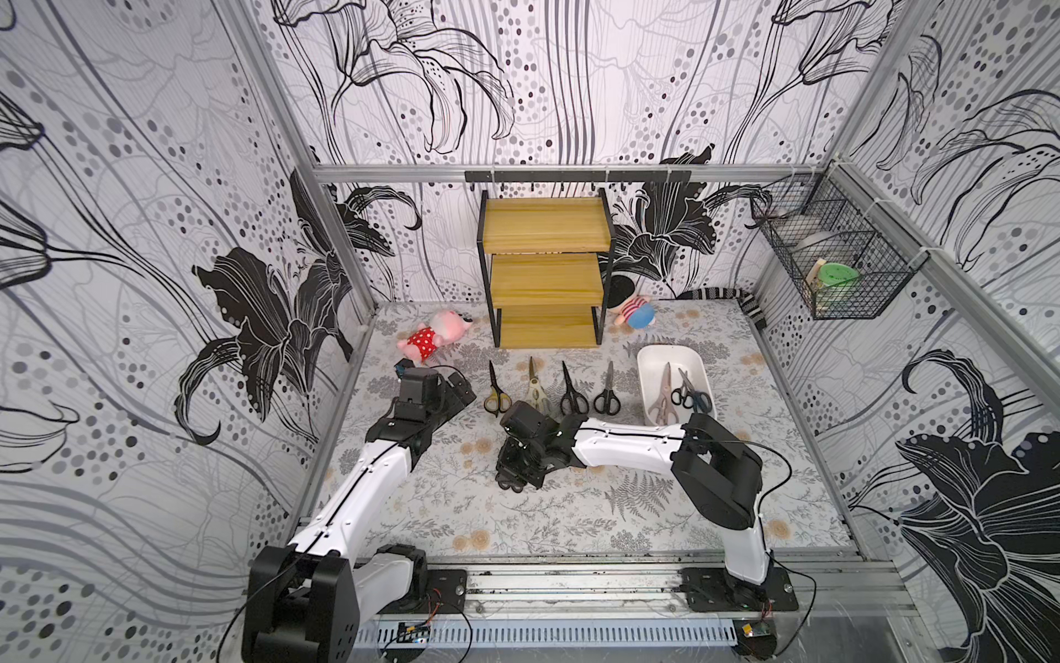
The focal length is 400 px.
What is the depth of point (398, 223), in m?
1.058
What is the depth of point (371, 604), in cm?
53.1
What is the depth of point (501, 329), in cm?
116.7
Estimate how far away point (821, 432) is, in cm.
98.7
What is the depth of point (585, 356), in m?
1.115
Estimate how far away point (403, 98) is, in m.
0.831
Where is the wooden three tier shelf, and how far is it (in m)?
(545, 259), 1.134 m
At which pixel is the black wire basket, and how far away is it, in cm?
(846, 256), 91.2 cm
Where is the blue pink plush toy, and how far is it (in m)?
(638, 313), 1.138 m
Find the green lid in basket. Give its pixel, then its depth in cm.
(830, 274), 81.0 cm
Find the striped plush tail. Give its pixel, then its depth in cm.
(747, 299), 123.4 cm
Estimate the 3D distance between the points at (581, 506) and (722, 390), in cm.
47.7
